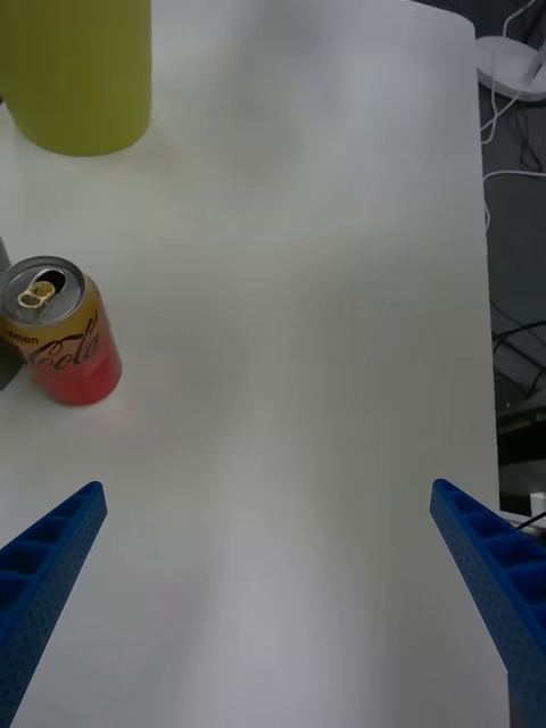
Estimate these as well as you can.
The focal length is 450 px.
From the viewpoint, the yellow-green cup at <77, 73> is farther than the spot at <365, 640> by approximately 3.8 inches.
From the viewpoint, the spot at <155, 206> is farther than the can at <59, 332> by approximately 8.3 inches.
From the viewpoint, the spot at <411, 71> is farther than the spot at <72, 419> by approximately 12.8 inches.
